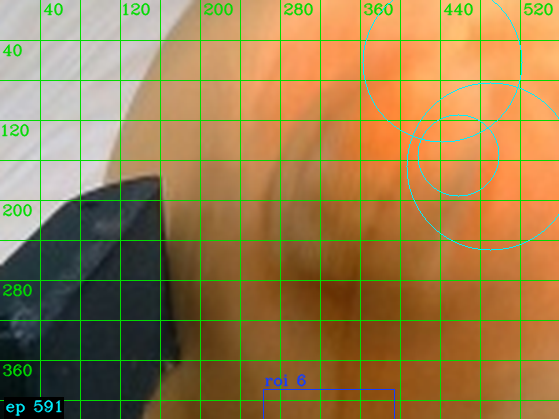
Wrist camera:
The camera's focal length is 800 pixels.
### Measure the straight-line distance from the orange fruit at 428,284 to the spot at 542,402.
I get 1.7 centimetres.

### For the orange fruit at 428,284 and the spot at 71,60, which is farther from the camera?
The spot at 71,60, by depth.

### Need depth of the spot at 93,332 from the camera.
Close to 7.8 centimetres.

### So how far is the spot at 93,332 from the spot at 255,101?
Best guess: 3.0 centimetres.

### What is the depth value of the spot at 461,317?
Close to 7.9 centimetres.

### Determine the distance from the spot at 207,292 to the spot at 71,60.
Around 19.9 centimetres, point to point.

